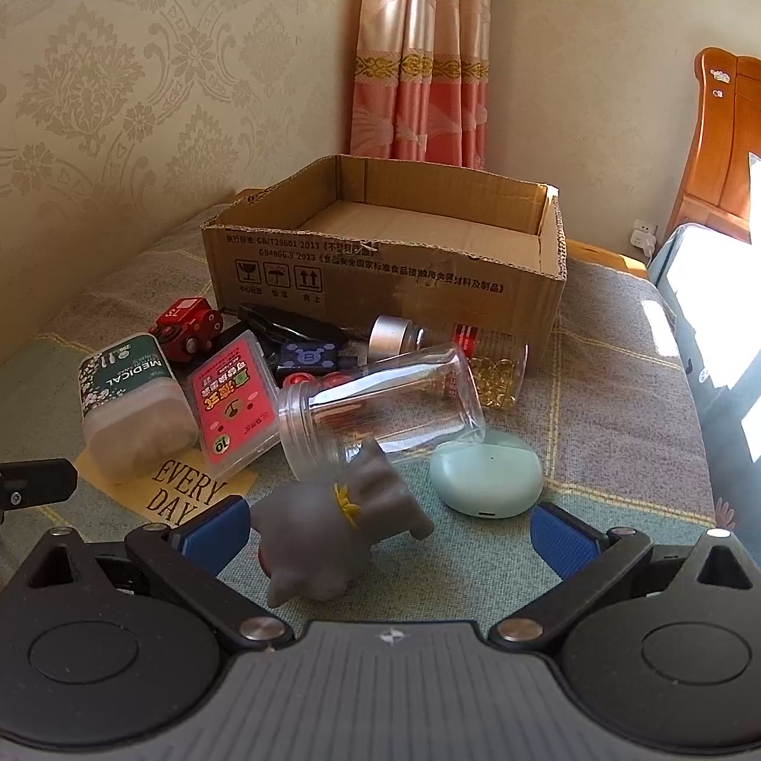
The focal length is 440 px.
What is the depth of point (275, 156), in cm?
63.4
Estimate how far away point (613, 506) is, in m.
0.221
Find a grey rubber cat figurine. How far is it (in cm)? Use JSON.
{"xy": [336, 527], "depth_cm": 16.6}
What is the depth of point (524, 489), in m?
0.206
